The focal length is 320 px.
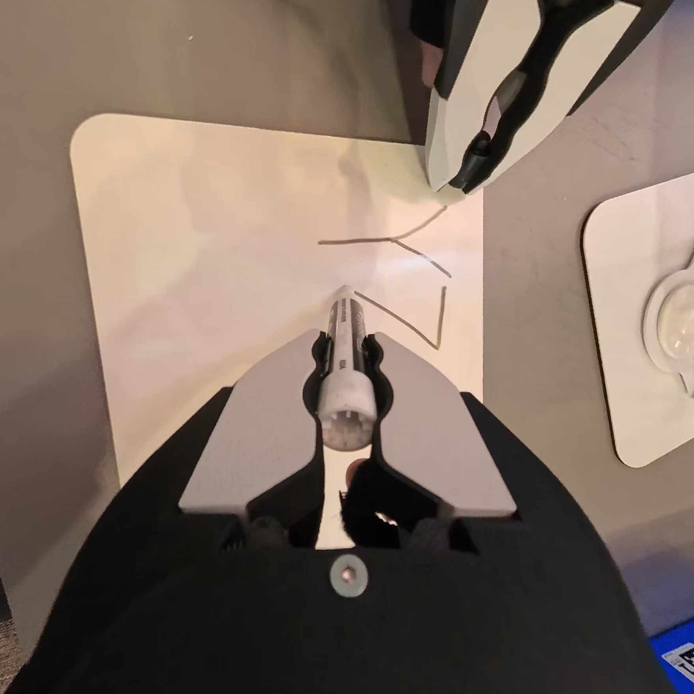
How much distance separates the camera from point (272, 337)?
18.5 centimetres

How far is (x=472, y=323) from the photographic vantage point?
220mm

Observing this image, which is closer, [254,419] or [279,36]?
[254,419]

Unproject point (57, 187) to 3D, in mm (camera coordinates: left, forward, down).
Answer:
(137, 153, -75)

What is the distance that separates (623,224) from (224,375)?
0.310 meters

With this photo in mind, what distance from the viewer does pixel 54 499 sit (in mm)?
162

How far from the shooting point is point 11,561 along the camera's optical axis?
0.523ft

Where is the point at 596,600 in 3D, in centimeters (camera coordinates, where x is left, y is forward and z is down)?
(-4.0, 4.9, 4.1)

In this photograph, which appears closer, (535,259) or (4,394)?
(4,394)

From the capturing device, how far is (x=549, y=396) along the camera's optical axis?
24.4 cm

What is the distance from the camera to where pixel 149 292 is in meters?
0.166

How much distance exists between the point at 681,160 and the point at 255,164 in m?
0.336

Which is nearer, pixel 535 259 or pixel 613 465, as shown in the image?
pixel 535 259

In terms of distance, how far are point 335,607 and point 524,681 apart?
2.5 cm

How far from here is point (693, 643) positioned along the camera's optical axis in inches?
11.49

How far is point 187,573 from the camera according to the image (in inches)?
1.92

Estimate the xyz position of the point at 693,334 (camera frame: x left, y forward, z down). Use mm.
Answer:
(-290, 263, -10)

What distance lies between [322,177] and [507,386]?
190mm

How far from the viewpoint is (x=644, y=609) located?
29.7 cm

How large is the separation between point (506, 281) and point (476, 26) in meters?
0.141

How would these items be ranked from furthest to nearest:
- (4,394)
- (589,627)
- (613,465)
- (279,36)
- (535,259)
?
(613,465) → (535,259) → (279,36) → (4,394) → (589,627)

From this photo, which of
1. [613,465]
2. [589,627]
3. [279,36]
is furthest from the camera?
[613,465]

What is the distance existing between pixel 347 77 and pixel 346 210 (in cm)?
7.3
